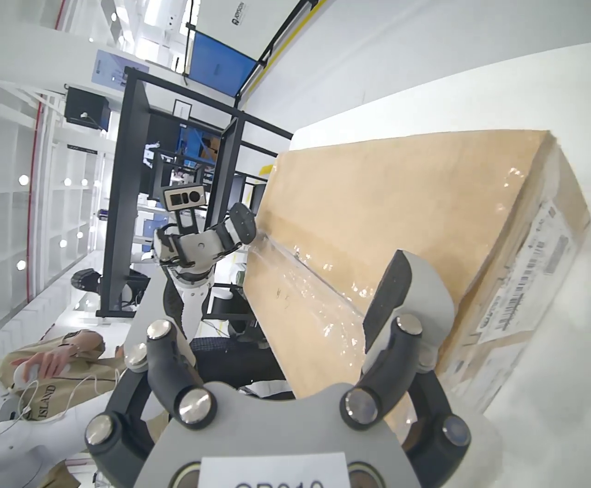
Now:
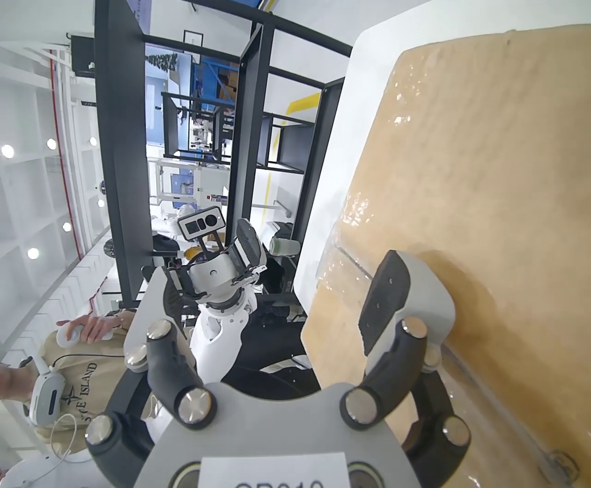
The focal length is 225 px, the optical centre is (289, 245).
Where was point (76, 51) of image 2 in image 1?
[72, 101]
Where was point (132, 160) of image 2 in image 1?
[128, 196]
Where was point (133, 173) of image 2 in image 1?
[126, 206]
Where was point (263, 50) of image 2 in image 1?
[237, 132]
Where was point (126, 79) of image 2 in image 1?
[135, 139]
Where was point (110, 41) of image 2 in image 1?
[132, 115]
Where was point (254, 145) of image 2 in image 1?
[226, 192]
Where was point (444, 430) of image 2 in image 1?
on the gripper
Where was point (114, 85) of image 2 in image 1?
[128, 143]
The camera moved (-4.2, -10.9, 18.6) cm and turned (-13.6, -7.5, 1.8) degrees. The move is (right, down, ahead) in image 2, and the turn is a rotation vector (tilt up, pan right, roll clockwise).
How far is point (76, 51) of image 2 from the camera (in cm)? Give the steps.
In image 1: (72, 101)
Lens distortion: too large to triangulate
Estimated depth ≈ 268.3 cm
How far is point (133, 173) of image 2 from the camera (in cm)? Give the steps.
In image 1: (126, 206)
Lens distortion: small
With the camera's turn undone = (126, 206) rotated by (13.6, 7.5, -1.8) degrees = (157, 158)
Parallax in x = 157 - 133 = 24 px
Pixels from centre = 157 - 289 = -132 px
Depth = (focal length * move right - pixels from centre * move ahead) / parallax = (225 * (-4.2) - (-132) * 18.6) / 24 = (-945 - (-2455.2)) / 24 = 1510.2 / 24 = 62.9 cm
